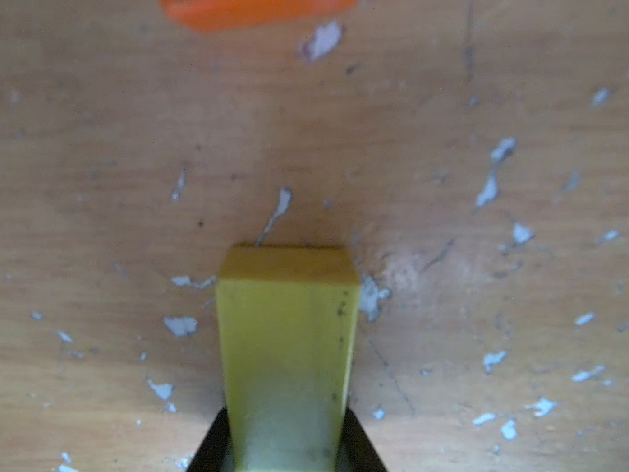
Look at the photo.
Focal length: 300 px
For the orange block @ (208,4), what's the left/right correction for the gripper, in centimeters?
1.2 cm to the left
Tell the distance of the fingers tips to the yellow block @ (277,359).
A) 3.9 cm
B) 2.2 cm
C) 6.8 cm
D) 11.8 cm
A) 3.9 cm
